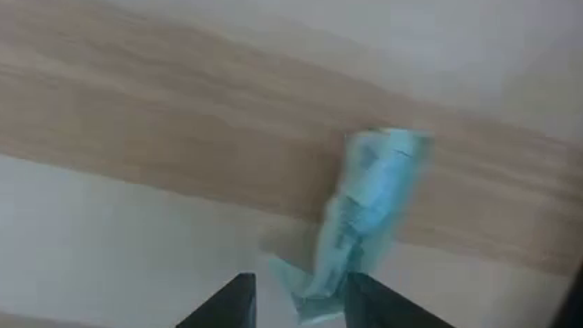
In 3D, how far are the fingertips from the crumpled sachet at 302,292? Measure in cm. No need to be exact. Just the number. 1
